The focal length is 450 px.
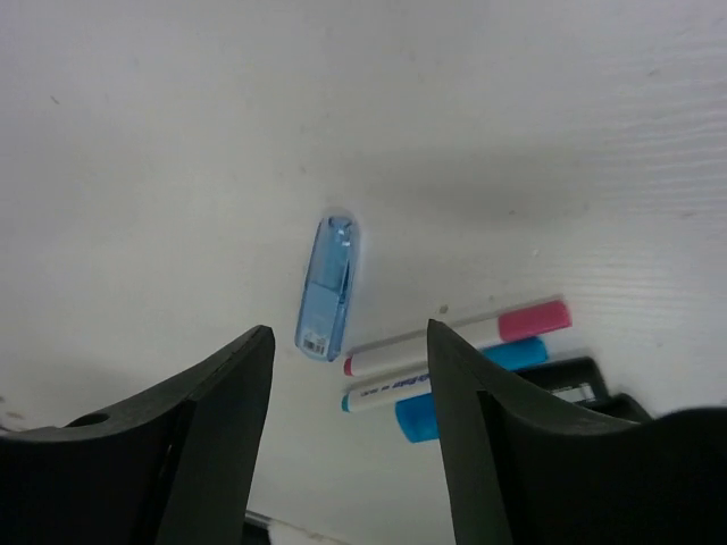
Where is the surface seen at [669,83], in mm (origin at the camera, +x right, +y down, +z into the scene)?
(105, -67, 154)

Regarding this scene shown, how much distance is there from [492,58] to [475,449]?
148mm

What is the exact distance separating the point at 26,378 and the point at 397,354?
0.407 metres

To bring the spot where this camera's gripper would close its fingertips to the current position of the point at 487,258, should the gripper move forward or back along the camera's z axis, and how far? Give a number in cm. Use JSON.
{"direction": "forward", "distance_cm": 5.5}

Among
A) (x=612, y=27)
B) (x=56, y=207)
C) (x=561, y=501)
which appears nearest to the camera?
(x=561, y=501)

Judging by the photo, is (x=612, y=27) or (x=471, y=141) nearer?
(x=612, y=27)

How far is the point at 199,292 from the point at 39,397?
0.291 meters

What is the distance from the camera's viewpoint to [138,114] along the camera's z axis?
0.252 metres

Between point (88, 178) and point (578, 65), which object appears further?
point (88, 178)

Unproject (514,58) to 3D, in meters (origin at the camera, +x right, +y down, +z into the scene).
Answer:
(0.056, -0.083, 0.169)

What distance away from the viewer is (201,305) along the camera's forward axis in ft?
0.962

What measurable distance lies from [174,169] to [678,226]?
24.9 cm

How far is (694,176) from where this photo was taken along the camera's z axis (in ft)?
0.529

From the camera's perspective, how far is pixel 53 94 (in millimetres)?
272

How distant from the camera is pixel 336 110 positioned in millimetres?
205

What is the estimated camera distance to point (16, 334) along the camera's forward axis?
1.345ft

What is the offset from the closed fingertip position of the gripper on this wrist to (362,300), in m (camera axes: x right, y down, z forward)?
(0.004, -0.006, 0.092)

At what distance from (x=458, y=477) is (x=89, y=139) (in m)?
0.289

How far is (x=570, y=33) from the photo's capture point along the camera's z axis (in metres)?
0.159

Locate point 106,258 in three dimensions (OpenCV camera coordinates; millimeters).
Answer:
(-183, -12, 314)

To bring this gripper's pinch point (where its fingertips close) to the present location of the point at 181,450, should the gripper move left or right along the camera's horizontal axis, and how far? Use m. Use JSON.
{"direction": "left", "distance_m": 0.027}

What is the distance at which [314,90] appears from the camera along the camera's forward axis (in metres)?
0.205

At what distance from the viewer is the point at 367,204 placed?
0.218 m

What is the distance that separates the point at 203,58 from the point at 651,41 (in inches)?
7.60

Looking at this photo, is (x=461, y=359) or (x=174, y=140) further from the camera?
(x=174, y=140)

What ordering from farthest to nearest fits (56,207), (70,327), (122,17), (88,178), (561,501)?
1. (70,327)
2. (56,207)
3. (88,178)
4. (122,17)
5. (561,501)

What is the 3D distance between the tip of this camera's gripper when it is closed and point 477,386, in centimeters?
6.5
